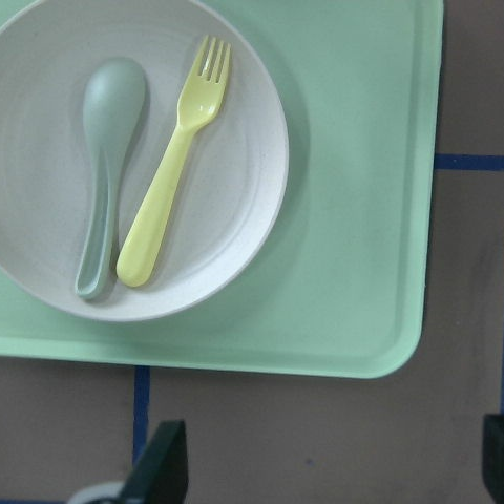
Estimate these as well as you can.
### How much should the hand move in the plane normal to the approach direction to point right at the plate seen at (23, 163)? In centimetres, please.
18.4 left, 9.9 up

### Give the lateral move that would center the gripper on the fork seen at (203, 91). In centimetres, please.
7.0 left

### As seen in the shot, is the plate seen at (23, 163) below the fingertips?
no

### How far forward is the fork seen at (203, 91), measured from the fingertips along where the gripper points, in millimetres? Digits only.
155

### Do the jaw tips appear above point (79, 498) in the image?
yes

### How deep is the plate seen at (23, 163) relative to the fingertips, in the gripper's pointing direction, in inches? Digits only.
6.1

